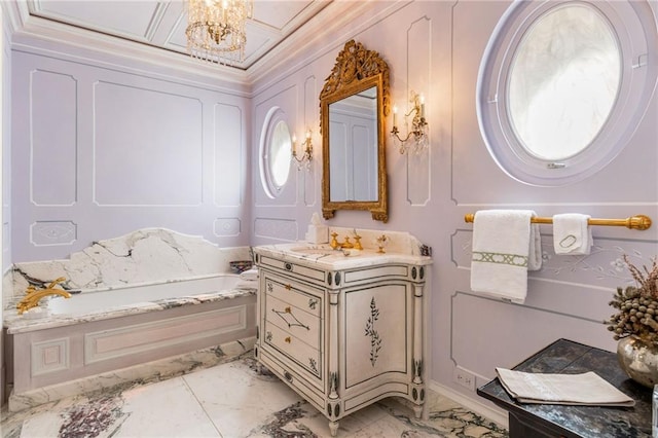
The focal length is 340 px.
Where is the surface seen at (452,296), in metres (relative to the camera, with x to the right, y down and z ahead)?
(0.74, 0.46, 2.05)

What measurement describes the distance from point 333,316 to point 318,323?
149mm

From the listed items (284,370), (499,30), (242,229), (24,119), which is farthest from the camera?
(242,229)

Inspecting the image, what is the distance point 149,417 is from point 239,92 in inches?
134

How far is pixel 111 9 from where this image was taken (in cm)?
283

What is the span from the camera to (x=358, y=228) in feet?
8.76

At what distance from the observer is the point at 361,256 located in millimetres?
2146

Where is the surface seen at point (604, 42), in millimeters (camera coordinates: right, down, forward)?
(1215, -779, 1520)

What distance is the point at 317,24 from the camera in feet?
9.43

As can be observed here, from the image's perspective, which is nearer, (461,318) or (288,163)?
(461,318)

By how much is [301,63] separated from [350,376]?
274 cm

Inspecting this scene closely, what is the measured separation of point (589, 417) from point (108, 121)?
13.2 feet

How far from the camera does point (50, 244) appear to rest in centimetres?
310

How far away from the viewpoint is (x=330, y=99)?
284 cm

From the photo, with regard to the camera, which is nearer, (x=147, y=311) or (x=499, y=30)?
(x=499, y=30)

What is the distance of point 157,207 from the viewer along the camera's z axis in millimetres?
3643

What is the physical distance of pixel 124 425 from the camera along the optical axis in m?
2.02

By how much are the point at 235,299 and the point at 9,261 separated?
1.86 meters

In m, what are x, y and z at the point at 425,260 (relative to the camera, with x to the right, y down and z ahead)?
(0.59, 0.25, 2.10)

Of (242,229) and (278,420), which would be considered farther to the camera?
(242,229)

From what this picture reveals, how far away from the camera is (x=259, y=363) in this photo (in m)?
2.67

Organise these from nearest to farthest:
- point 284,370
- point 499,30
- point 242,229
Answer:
1. point 499,30
2. point 284,370
3. point 242,229

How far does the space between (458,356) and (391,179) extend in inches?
47.1
